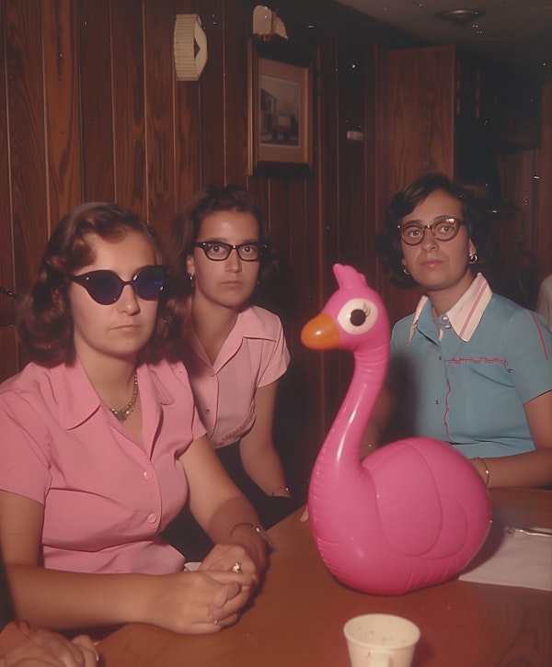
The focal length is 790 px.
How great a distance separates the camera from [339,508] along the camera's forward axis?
2.48 ft

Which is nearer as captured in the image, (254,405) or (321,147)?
(254,405)

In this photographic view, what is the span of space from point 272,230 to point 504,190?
2.06 meters

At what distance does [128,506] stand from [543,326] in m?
0.84

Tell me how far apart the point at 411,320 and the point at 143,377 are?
0.68 metres

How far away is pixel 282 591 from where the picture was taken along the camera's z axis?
0.83m

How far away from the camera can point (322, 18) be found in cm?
252

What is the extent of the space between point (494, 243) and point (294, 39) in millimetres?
1648

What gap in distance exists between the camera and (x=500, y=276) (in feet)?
12.6

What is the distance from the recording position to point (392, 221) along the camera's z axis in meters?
1.61

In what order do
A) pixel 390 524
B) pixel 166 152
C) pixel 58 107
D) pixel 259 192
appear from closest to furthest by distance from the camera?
pixel 390 524 < pixel 58 107 < pixel 166 152 < pixel 259 192

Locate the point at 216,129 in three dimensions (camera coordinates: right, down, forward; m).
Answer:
(-0.15, -0.53, 2.04)

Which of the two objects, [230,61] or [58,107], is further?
[230,61]

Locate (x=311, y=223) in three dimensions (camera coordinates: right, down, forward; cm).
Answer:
(12, -36, 258)

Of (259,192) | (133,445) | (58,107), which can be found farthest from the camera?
(259,192)

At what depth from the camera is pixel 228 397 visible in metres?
1.79

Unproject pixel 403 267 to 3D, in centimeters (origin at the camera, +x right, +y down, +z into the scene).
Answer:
(28, -14, 172)

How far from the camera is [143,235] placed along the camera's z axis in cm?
106

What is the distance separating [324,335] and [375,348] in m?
0.07

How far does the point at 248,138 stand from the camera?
7.12 feet

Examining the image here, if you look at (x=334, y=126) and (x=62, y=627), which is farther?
(x=334, y=126)

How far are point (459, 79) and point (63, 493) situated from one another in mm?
2510

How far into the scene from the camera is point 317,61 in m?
2.54
